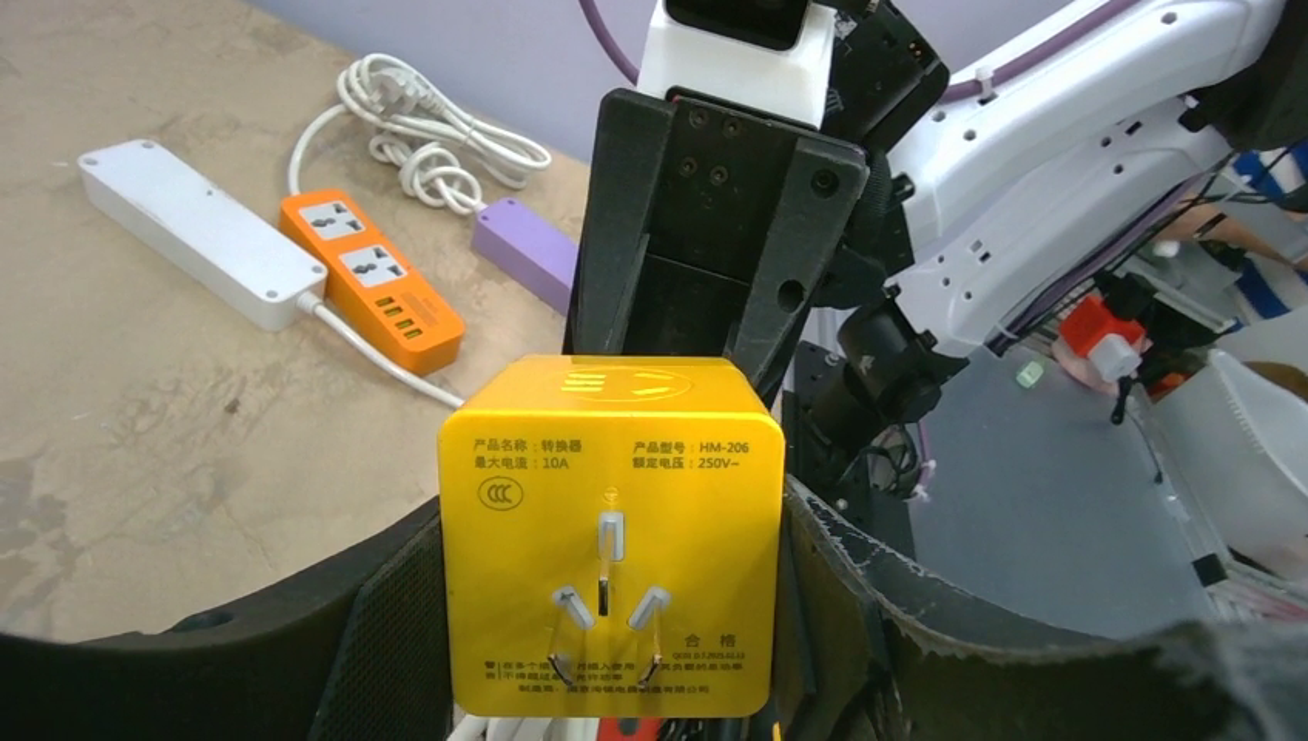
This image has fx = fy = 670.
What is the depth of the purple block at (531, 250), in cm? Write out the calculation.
True size ≈ 5.7 cm
Opposite edges: (512, 277), (550, 224)
Apparent size = √((550 − 512)² + (277 − 224)²) = 65 px
Distance from the camera = focal length × true size ÷ apparent size = 670 × 5.7 ÷ 65 = 58.8 cm
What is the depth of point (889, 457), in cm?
58.4
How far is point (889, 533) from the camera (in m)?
0.55
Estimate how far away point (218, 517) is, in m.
0.35
